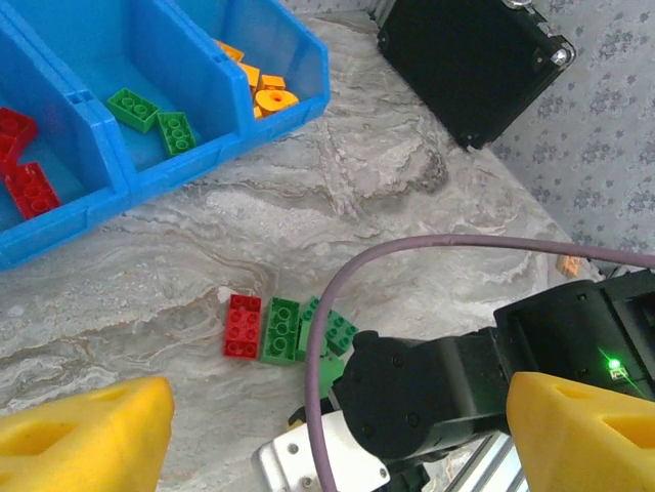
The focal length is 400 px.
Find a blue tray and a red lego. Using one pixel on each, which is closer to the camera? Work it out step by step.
Blue tray: pixel (72, 53), depth ≈ 47.5 cm
Red lego: pixel (244, 312), depth ≈ 40.0 cm
Compare the depths: 40.0 < 47.5
Closer: red lego
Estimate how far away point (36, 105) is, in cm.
38.1
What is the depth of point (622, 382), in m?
0.187
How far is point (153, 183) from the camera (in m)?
0.397
